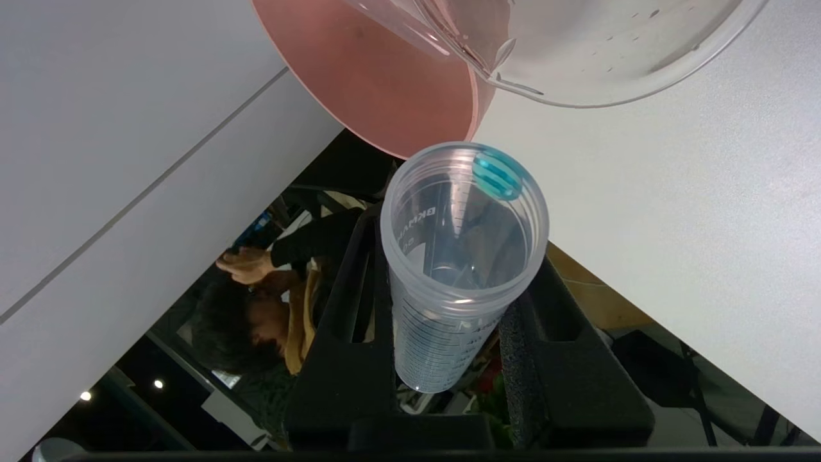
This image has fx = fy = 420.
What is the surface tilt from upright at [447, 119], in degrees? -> 17 deg
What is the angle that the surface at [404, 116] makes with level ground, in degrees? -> 76 deg
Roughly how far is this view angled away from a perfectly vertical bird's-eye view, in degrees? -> 72 deg
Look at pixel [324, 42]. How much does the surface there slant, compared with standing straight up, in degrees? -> 16 deg
